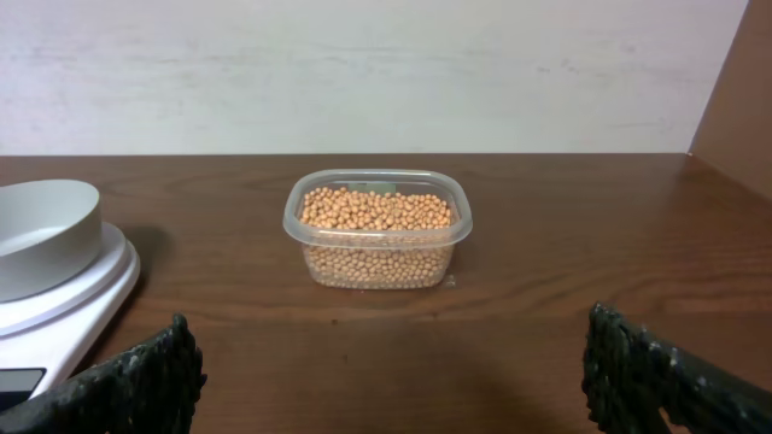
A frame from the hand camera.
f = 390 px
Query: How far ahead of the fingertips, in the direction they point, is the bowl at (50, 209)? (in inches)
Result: 8.8
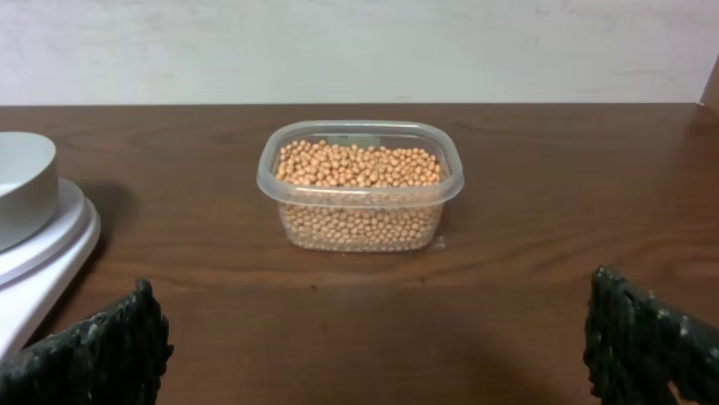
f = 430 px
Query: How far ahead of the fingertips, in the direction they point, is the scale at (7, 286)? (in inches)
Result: 5.8
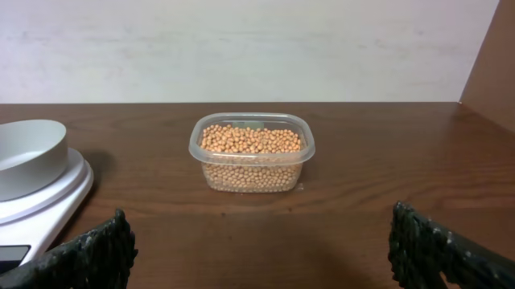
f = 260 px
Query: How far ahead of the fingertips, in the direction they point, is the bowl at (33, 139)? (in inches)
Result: 8.8
